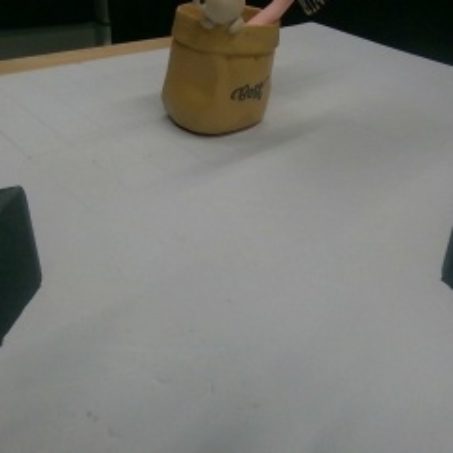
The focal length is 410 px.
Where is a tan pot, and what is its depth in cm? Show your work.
Location: (219, 72)
Edges: (209, 133), (226, 26)
Size in the image = sqrt((226 - 209)^2 + (133 - 26)^2) = 108 px
Actual size ≈ 7.2 cm
Distance = focal length * actual size / size in the image = 410 * 7.2 / 108 = 27.3 cm
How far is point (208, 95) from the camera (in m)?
0.286
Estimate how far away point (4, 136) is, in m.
0.279
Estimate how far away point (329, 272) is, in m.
0.204
